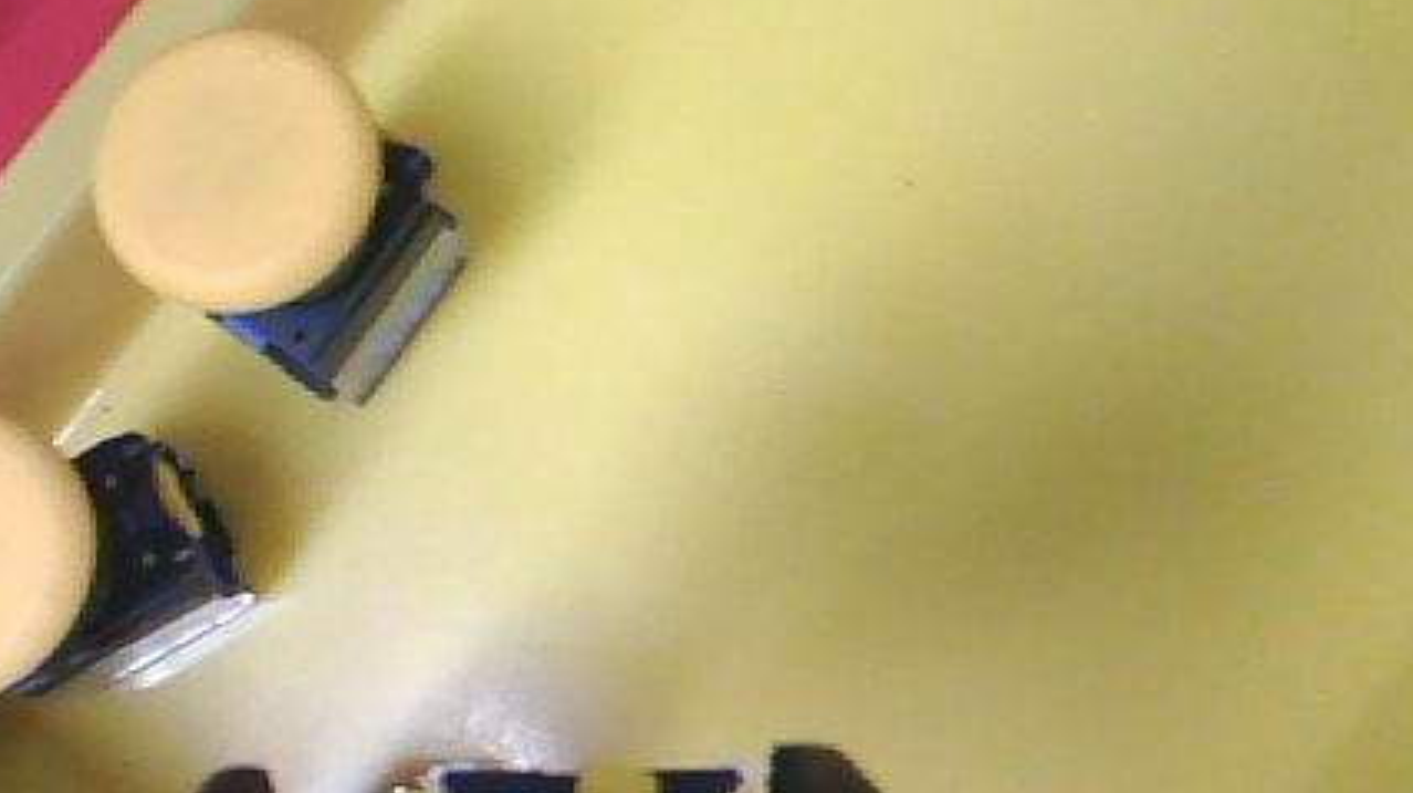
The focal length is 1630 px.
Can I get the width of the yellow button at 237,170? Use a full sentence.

Side to side, the width of the yellow button at 237,170 is about 3.7 centimetres.

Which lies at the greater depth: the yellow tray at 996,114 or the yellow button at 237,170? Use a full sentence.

Between the yellow tray at 996,114 and the yellow button at 237,170, the greater distance from the camera belongs to the yellow tray.

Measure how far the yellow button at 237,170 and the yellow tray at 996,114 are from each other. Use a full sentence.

The direct distance between the yellow button at 237,170 and the yellow tray at 996,114 works out to 13.8 centimetres.

